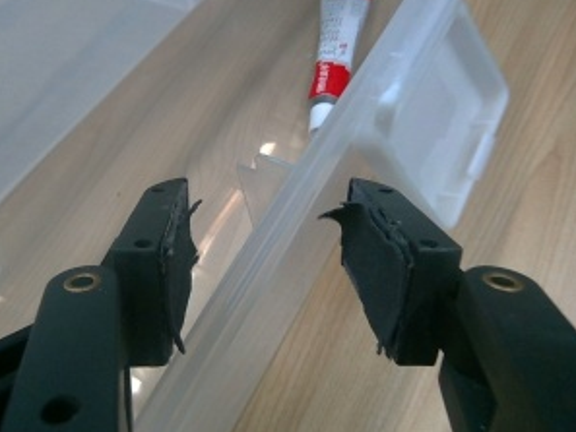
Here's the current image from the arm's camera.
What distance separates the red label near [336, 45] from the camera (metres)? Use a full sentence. The red label near [336, 45] is at a depth of 0.238 m.
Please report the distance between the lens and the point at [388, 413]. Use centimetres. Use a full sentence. The point at [388, 413] sits 16.6 cm from the camera.
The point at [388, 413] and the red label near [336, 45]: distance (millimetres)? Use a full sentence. A straight line from the point at [388, 413] to the red label near [336, 45] would be 185 mm long.
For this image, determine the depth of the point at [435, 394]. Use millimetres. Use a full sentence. In this image, the depth of the point at [435, 394] is roughly 169 mm.
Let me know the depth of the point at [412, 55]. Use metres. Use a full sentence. The distance between the lens and the point at [412, 55] is 0.121 m.
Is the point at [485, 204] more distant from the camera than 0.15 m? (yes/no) yes
